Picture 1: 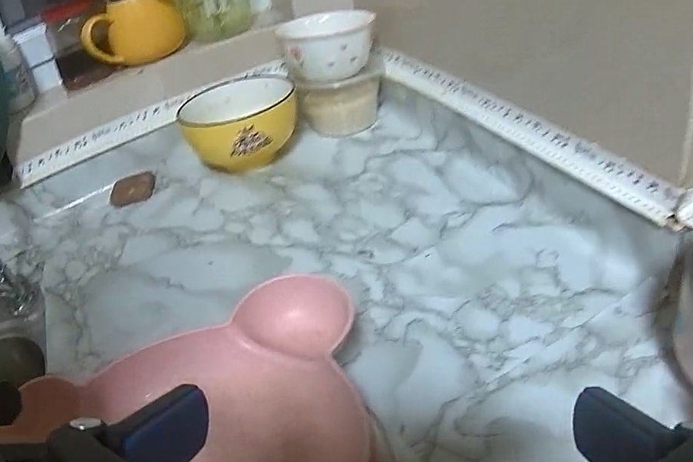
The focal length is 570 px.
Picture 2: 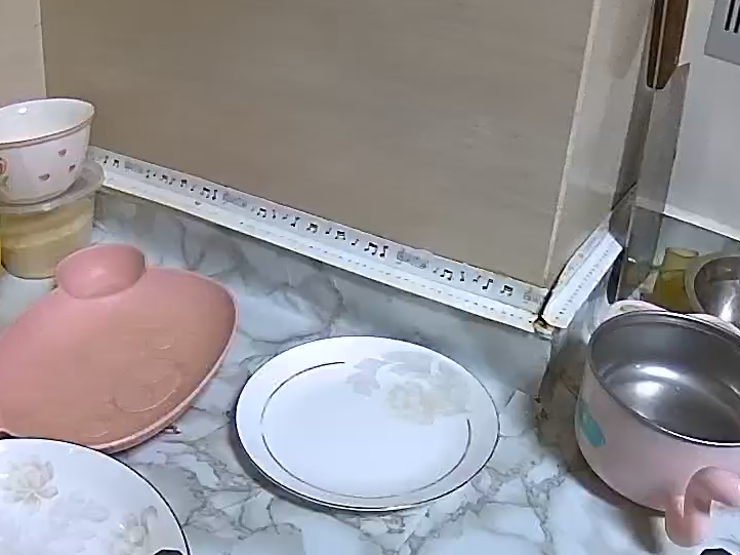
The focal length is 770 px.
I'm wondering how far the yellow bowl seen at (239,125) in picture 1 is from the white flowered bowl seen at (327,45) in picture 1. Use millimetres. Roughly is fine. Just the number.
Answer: 124
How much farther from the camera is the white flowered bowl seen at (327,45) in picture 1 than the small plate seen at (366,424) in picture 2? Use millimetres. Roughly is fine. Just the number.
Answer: 86
